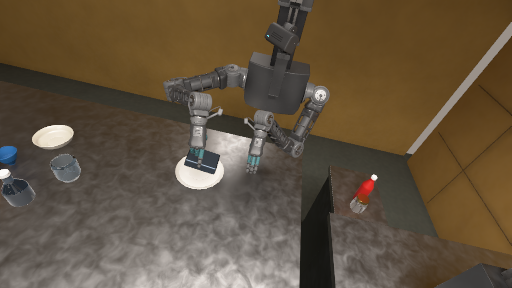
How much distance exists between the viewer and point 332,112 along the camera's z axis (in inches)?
122.17

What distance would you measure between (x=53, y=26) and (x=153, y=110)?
1.470 metres

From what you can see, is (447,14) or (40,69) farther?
(40,69)

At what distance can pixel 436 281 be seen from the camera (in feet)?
3.680

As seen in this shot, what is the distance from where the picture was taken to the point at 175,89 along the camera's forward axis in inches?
42.67

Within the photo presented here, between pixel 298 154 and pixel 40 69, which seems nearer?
pixel 298 154

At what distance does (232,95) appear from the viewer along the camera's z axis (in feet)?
10.399

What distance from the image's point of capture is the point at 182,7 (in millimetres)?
2574

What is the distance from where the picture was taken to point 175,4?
2.566 metres

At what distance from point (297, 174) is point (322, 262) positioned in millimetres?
504

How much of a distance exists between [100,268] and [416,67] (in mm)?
3094

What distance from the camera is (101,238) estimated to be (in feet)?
3.380

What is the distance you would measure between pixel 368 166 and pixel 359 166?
127mm

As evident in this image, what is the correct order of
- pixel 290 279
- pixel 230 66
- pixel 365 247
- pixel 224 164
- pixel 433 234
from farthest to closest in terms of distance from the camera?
pixel 433 234 → pixel 224 164 → pixel 230 66 → pixel 365 247 → pixel 290 279

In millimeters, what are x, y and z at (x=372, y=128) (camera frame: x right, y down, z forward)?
(1490, -198, 3163)

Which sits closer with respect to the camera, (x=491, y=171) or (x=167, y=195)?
(x=167, y=195)

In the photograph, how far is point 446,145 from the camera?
2648 mm

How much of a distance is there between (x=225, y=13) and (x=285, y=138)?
187.4cm

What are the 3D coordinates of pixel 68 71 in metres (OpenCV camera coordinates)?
(-2.522, -0.975, 3.326)

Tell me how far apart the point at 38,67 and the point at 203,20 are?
2.523 m

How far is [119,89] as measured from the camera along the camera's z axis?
338.8 centimetres

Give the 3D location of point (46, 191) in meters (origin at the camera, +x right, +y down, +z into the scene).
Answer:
(-0.967, 0.219, 1.142)

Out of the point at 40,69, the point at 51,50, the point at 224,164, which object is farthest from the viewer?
the point at 40,69
